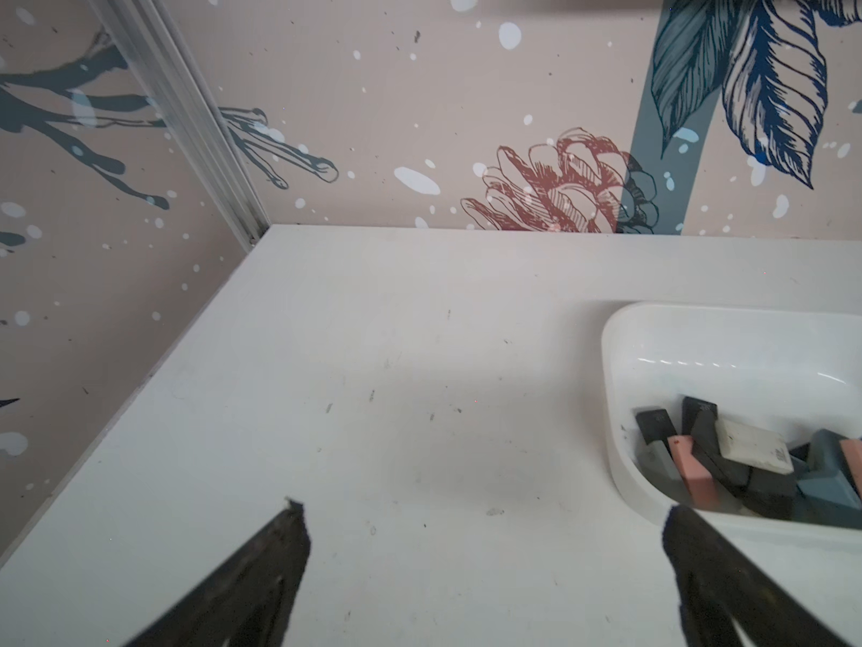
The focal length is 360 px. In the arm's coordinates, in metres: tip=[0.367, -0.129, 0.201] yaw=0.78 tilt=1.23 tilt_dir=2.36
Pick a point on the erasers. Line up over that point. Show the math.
Erasers: pixel (777, 465)
Going straight down, the gripper lands at: (489, 617)
Gap right in the picture ~ 0.196 m
Gap up in the picture ~ 0.069 m
Picture right, in the arm's axes = (cos(yaw), sin(yaw)) = (cos(0.78), sin(0.78)) = (0.711, 0.703)
Picture up, in the arm's axes = (-sin(yaw), cos(yaw)) = (-0.703, 0.711)
Move = gap right * picture right + gap up * picture up = 0.196 * (0.711, 0.703) + 0.069 * (-0.703, 0.711) = (0.091, 0.187) m
Target = tip + move = (0.367, -0.129) + (0.091, 0.187) = (0.458, 0.058) m
Length of the move = sqrt(0.091**2 + 0.187**2) = 0.208 m
Lined up before the move (within 0.02 m)? 0.208 >= 0.02, so no
